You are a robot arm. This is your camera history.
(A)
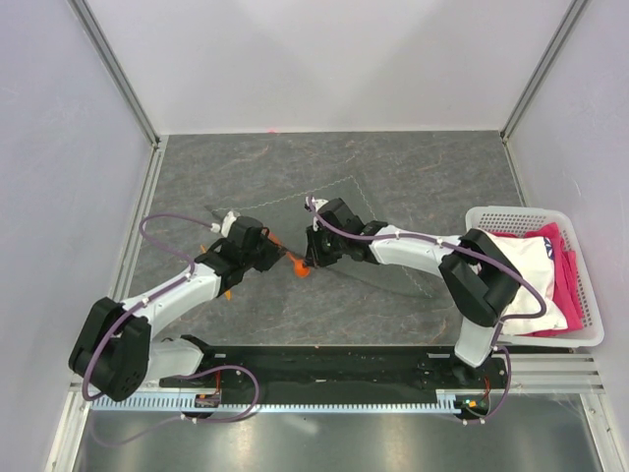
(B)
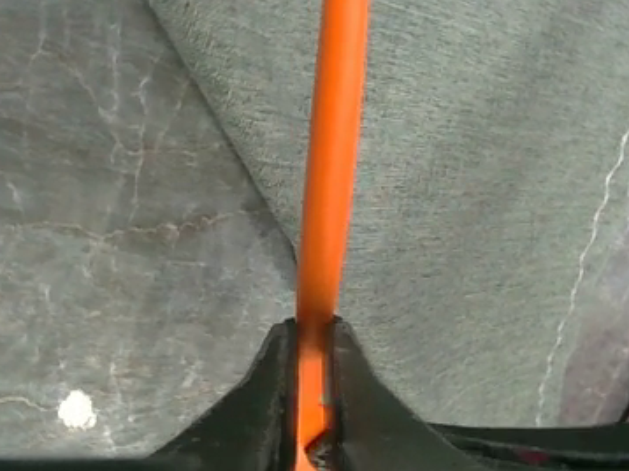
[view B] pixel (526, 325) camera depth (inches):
15.1
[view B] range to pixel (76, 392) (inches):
7.9
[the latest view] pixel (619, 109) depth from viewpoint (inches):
14.4
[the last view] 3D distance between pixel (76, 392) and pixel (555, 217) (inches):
10.3
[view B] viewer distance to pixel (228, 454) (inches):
3.2
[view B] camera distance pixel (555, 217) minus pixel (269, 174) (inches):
5.5
